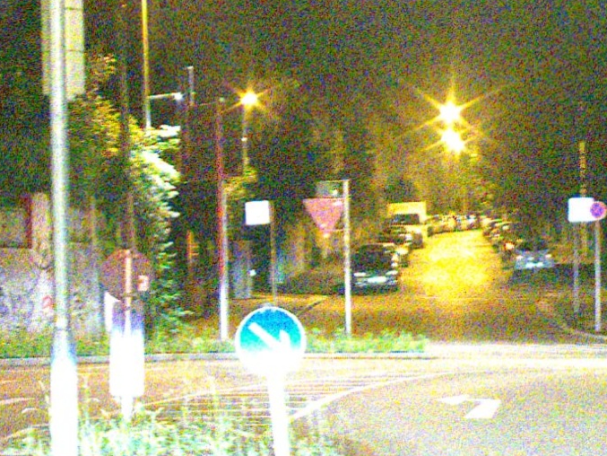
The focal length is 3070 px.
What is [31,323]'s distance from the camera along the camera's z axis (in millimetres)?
51317

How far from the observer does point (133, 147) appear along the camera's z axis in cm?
6009

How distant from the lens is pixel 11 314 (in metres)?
51.0

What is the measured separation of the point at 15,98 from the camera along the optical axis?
55034 mm

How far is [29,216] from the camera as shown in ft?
170
